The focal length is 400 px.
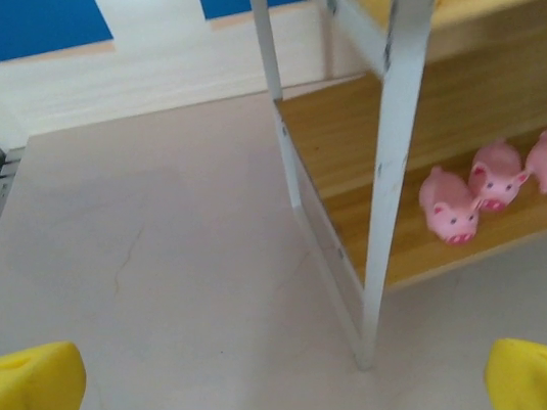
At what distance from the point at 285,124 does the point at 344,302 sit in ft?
0.63

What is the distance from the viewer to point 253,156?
0.55 metres

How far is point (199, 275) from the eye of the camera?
1.487 feet

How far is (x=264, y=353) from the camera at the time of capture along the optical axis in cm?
39.3

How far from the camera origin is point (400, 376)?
36.3cm

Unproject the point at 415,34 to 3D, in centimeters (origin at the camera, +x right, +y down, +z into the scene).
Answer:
(3.8, -4.5, 10.6)

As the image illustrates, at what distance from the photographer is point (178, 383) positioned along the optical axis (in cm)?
38.6

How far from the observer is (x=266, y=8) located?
291 millimetres

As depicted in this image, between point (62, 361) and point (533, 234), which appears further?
point (533, 234)

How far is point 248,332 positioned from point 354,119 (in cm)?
23.3

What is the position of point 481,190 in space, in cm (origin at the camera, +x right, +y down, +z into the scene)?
(13.5, -0.9, 26.0)

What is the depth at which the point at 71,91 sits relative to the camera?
58.7cm

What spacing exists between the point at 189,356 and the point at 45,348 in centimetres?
33.9

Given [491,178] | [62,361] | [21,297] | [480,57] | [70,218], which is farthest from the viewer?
[70,218]

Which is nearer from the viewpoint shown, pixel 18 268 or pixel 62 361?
pixel 62 361

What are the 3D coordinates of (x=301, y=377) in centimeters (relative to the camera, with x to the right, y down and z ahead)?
(2.6, 16.3, 37.5)

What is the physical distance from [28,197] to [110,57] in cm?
22.7

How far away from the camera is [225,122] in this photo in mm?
599

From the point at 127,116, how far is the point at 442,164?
0.50 m

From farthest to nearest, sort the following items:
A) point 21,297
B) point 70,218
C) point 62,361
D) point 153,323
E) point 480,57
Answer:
point 70,218, point 21,297, point 153,323, point 480,57, point 62,361

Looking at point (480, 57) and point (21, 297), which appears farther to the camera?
point (21, 297)

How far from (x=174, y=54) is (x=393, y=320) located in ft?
1.47

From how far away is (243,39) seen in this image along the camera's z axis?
1.833 ft
